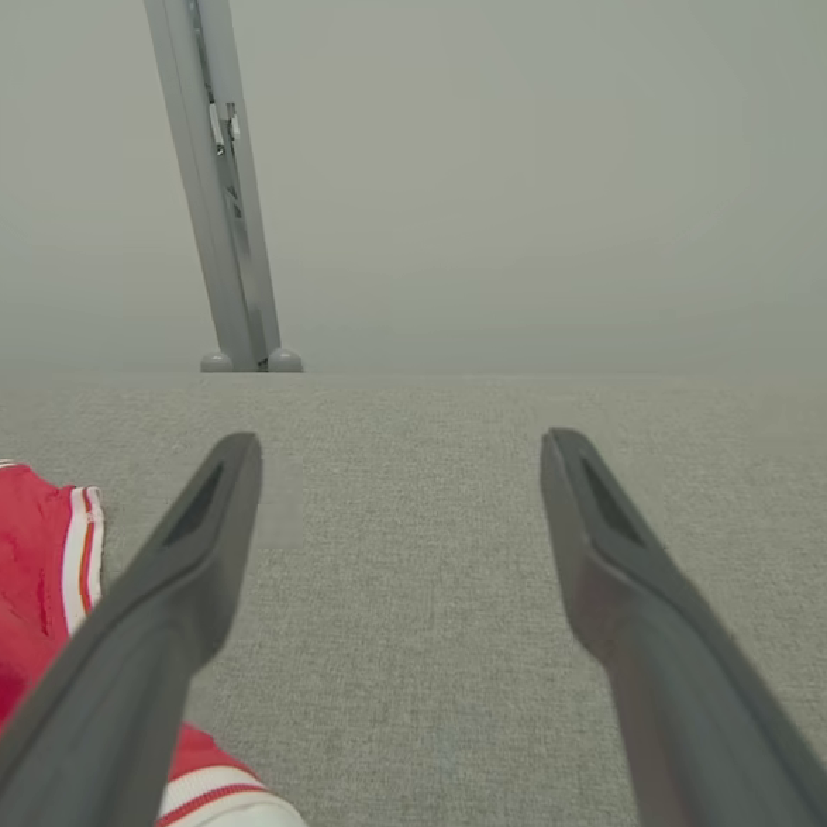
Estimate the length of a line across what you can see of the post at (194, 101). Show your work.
Real span ~ 7.4 cm
Opposite edges: (166, 106), (243, 93)
Span in the image = sqrt((243 - 166)**2 + (106 - 93)**2) = 78 px
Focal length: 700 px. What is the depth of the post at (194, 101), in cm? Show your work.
Distance from the camera = focal length * real span / span in the image = 700 * 7.4 / 78 = 66.4 cm
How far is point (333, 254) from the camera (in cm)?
72.2
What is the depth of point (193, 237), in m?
0.722
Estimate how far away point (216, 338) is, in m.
0.782
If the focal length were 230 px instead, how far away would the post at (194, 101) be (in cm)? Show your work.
Distance from the camera = focal length * real span / span in the image = 230 * 7.4 / 78 = 21.8 cm
